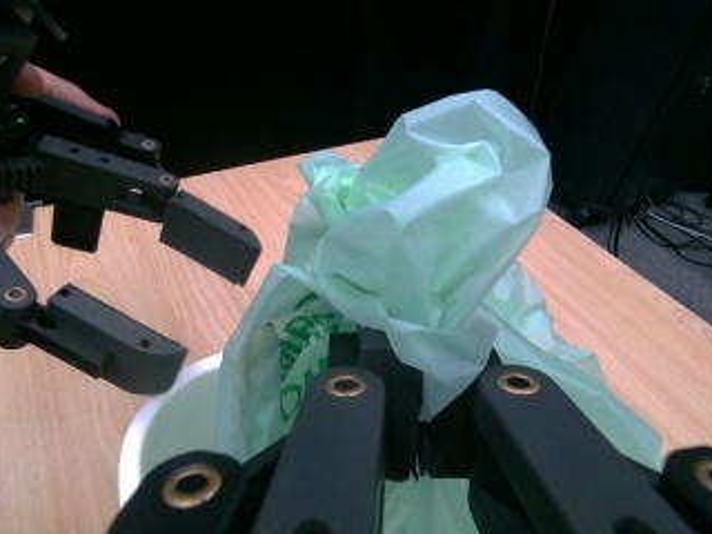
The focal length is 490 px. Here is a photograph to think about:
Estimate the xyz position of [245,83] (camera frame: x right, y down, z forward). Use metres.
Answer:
(-0.277, -0.463, 1.217)

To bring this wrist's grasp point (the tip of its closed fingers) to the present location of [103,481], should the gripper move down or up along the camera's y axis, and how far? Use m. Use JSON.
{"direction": "down", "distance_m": 0.119}

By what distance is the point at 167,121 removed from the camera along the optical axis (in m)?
1.176

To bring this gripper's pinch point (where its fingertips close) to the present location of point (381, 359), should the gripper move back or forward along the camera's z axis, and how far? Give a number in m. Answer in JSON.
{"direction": "back", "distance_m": 0.033}

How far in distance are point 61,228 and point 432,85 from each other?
1.466 m

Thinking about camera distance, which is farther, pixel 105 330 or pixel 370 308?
pixel 105 330

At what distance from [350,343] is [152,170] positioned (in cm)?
13.3

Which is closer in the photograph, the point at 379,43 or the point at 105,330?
the point at 105,330

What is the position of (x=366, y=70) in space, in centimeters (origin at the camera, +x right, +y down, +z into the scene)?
(2.9, -55.8, 136.7)

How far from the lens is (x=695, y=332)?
0.427 meters

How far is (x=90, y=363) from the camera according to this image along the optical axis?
0.138 metres

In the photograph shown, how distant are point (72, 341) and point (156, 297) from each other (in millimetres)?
265

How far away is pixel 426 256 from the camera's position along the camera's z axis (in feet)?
0.281

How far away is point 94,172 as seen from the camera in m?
0.175

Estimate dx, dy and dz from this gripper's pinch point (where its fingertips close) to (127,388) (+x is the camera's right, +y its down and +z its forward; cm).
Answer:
(-7.8, 3.0, 3.3)

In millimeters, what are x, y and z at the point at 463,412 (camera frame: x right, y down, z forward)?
(18, 24, 79)

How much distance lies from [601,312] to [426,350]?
41.2 cm

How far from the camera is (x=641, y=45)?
1.278 metres

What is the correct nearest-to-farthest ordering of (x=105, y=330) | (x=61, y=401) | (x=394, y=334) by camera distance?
(x=394, y=334) → (x=105, y=330) → (x=61, y=401)

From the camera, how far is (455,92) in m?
1.553

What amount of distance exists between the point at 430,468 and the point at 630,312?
16.79 inches

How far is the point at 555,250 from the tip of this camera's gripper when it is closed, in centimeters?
42.9

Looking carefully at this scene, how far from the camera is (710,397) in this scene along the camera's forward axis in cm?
37.5

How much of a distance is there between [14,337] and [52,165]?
0.220 ft

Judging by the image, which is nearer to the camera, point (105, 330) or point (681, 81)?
point (105, 330)

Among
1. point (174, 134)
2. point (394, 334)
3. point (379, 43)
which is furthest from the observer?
point (379, 43)

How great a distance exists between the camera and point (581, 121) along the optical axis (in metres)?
1.461
